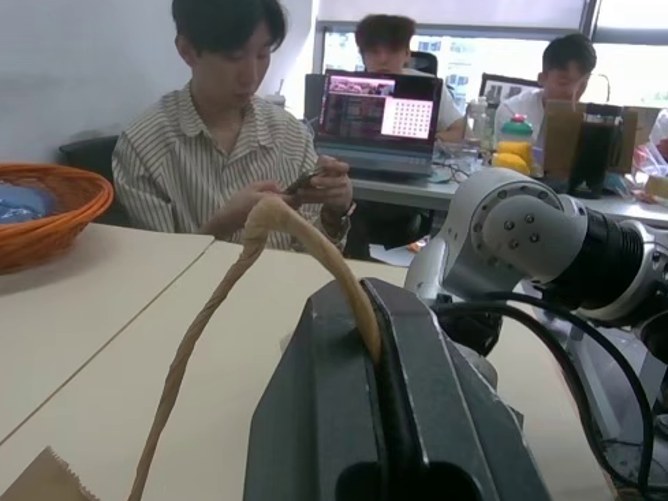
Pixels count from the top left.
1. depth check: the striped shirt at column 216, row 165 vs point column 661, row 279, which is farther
The striped shirt at column 216, row 165
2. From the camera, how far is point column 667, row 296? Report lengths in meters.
0.321 meters
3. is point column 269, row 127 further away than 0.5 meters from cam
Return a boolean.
True
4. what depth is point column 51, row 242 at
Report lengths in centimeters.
64.3 centimeters
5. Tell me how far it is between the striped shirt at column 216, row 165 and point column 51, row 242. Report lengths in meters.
0.386 meters
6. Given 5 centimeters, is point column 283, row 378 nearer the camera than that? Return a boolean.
False
